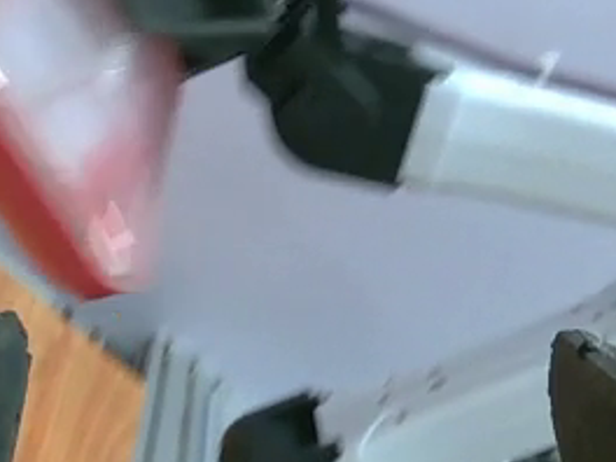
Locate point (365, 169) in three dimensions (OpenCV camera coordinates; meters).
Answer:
(0.024, -0.027, 0.395)

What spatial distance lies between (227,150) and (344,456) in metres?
0.351

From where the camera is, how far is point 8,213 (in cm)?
17.0

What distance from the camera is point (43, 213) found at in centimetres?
16.8

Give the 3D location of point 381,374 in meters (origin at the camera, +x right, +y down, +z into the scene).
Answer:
(0.067, 0.131, 0.837)

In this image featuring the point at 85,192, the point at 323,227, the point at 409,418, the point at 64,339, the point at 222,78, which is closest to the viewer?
the point at 85,192

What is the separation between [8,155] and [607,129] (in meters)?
0.309

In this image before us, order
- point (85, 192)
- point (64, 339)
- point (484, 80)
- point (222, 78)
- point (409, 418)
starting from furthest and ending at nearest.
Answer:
point (222, 78) → point (64, 339) → point (409, 418) → point (484, 80) → point (85, 192)

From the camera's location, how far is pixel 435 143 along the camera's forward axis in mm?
395

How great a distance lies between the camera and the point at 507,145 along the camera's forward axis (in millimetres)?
402

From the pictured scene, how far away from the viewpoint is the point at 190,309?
31.56 inches

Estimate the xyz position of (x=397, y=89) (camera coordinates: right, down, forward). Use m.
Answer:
(0.037, -0.059, 0.382)

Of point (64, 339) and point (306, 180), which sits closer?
point (64, 339)

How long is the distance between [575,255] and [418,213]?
14.7cm

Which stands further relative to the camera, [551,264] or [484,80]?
[551,264]

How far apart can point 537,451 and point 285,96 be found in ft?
0.760

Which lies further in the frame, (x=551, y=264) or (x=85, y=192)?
(x=551, y=264)

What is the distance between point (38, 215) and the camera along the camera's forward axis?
0.554ft

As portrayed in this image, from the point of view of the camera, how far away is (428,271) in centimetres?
80.2

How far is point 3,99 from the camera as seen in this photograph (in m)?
0.160

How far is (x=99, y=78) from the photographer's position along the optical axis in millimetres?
195

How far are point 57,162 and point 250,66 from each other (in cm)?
21.2

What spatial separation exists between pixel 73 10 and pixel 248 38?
8.3 centimetres
